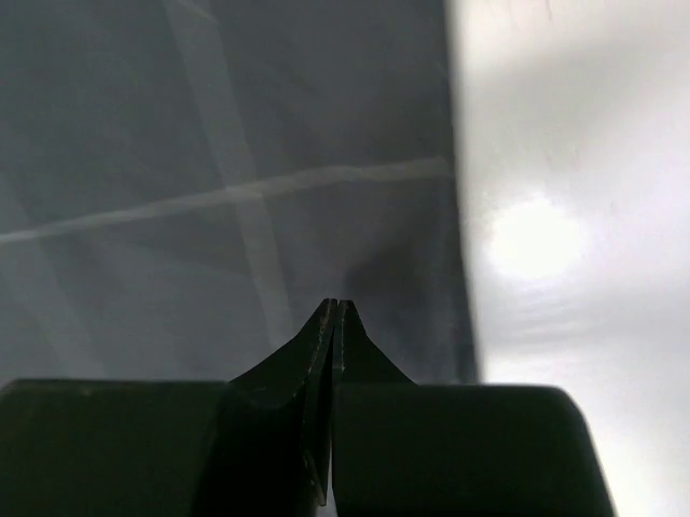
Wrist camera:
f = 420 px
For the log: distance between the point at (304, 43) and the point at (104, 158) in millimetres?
~79 millimeters
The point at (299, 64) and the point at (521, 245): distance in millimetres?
~96 millimeters
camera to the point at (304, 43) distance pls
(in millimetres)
~123 millimeters
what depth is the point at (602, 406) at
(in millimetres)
~182 millimeters
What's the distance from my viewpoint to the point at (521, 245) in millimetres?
~150 millimeters
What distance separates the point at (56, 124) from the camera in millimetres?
~138 millimeters
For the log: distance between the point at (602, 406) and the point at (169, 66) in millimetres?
~213 millimeters
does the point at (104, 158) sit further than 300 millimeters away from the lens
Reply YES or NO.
NO
